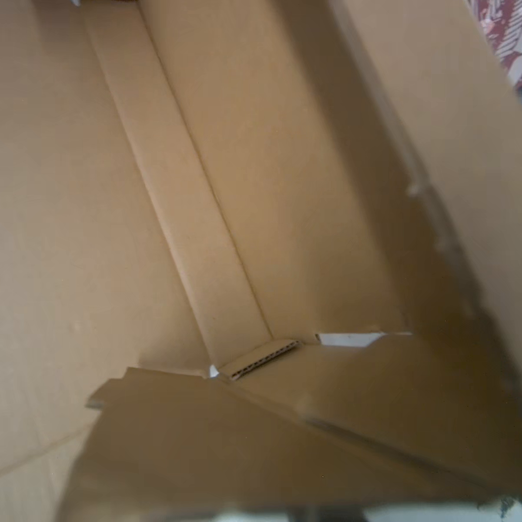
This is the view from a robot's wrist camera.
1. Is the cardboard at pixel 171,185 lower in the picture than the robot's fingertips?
No.
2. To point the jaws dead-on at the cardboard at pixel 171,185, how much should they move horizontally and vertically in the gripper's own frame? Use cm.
In the tool frame, pointing the fingers straight at the cardboard at pixel 171,185 calls for a shift of 4 centimeters to the left and 4 centimeters up.
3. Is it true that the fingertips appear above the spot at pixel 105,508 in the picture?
Yes.
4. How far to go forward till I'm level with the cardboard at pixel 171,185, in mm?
In the pointing direction, the distance still to close between the jaws and the cardboard at pixel 171,185 is 148 millimeters.
